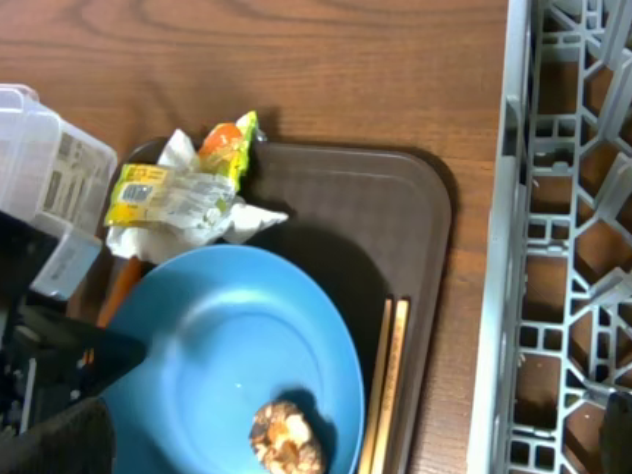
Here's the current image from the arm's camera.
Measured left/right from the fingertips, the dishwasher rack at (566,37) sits 5.3 inches right.
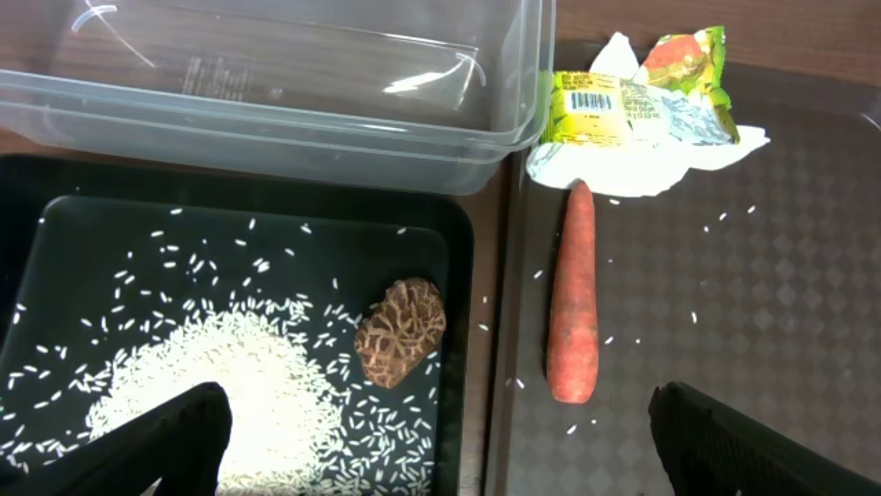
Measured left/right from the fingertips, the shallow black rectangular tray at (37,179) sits 9.1 inches left.
